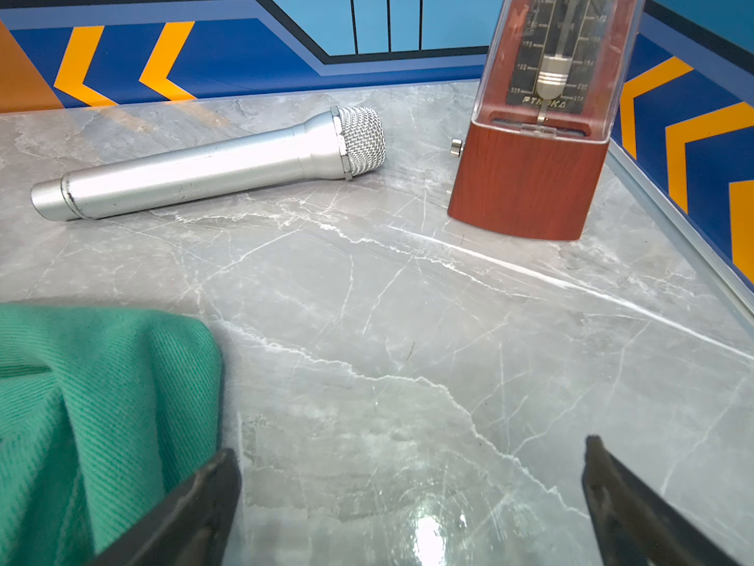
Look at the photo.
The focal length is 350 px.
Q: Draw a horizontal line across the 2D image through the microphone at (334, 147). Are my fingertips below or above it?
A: below
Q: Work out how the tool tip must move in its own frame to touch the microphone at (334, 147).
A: left by 0.057 m, then up by 0.049 m, then forward by 0.192 m
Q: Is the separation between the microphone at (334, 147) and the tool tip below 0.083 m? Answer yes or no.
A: no
